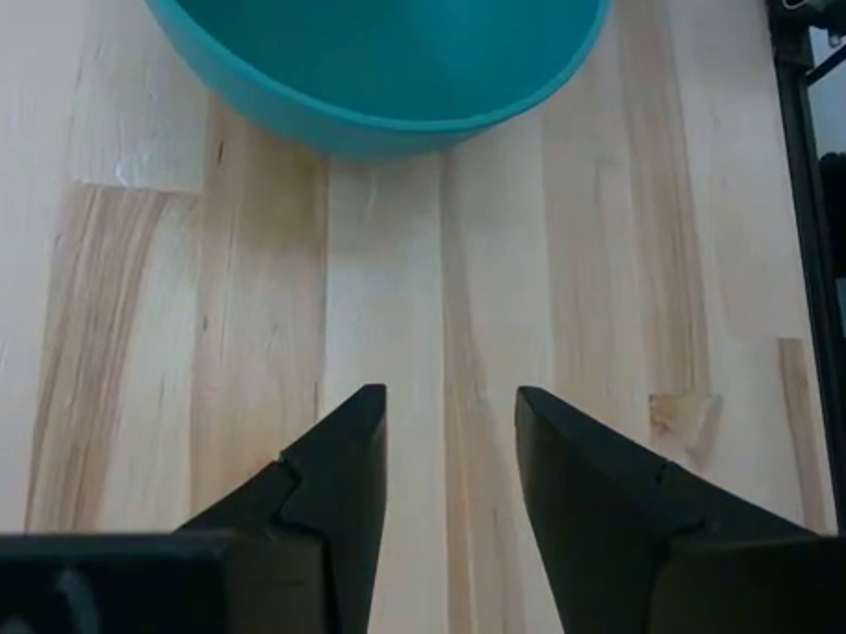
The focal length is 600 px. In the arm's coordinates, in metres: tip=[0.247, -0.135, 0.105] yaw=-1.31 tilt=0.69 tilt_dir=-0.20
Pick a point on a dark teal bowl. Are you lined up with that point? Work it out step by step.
Dark teal bowl: pixel (377, 50)
Spot straight below the gripper: (324, 436)
Gap right in the image ≈ 0.012 m
Gap up in the image ≈ 0.144 m
Image right, in the arm's axes = (cos(yaw), sin(yaw)) = (cos(-1.31), sin(-1.31)) = (0.258, -0.966)
Image up, in the arm's axes = (-sin(yaw), cos(yaw)) = (0.966, 0.258)
Move = gap right × image right + gap up × image up = 0.012 × (0.258, -0.966) + 0.144 × (0.966, 0.258) = (0.142, 0.026) m
Target = tip + move = (0.247, -0.135) + (0.142, 0.026) = (0.389, -0.109) m
Distance to move = √(0.142² + 0.026²) = 0.144 m
Lined up (within 0.02 m)? 0.144 ≥ 0.02, so no
